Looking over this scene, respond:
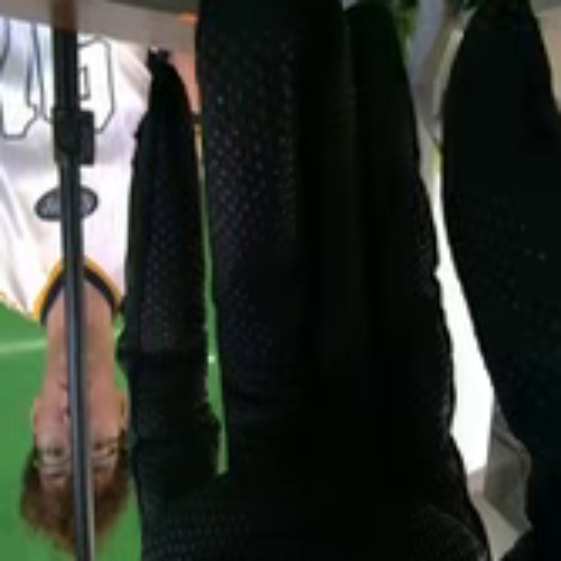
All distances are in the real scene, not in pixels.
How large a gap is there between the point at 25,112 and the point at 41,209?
0.101 meters

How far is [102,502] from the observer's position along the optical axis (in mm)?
797

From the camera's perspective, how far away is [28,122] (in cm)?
68.2

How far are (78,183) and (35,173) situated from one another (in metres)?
0.399

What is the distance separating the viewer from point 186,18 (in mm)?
291

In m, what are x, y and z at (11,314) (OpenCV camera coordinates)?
(-0.724, 0.052, 1.068)

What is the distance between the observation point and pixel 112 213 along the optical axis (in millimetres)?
766

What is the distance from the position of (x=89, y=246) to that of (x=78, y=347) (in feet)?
1.303

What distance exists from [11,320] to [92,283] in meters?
0.454

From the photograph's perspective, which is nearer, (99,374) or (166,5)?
(166,5)

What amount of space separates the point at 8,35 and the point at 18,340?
1.985 ft

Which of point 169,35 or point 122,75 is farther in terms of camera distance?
point 122,75

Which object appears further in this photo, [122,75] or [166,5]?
[122,75]

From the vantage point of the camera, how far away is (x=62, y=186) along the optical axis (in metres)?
0.385

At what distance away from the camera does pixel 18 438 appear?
1.127 meters

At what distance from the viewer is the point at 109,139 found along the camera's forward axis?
2.416 feet

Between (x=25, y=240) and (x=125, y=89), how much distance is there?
0.793ft

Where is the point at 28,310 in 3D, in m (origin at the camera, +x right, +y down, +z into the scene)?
(-0.484, 0.033, 0.760)

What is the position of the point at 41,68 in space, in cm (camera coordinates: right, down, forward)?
(-39.3, -19.7, 65.6)

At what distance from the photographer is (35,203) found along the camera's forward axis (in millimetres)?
718

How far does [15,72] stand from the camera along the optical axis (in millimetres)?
655
